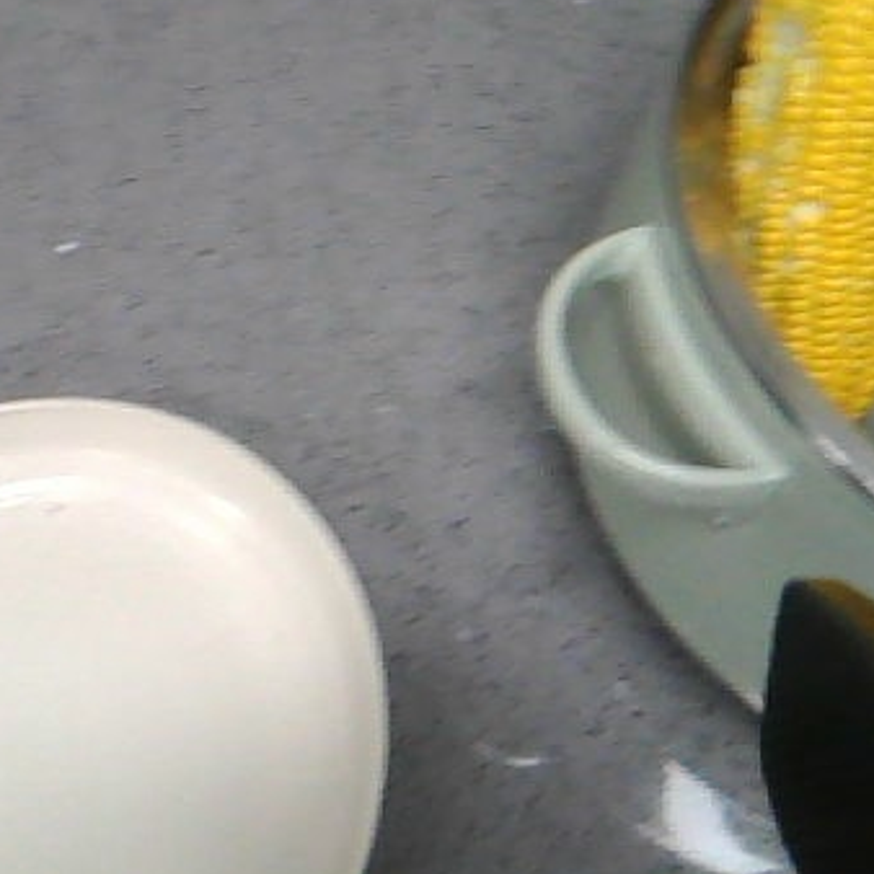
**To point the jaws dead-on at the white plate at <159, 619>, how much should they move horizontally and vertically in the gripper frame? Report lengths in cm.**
left by 5.4cm, down by 13.4cm

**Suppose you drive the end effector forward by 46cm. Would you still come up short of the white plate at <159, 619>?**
no

